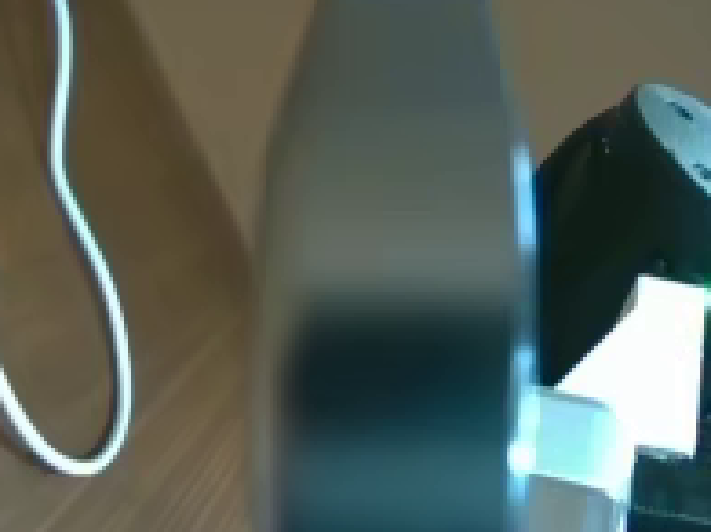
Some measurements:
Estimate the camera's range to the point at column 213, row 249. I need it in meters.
0.900 m.
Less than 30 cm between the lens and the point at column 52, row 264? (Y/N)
N.
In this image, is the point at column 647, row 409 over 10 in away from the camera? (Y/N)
N.
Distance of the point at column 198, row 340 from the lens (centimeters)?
81.4 cm.
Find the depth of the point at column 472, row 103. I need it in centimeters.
6.3 cm.
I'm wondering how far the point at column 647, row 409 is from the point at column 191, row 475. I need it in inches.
23.8 in.
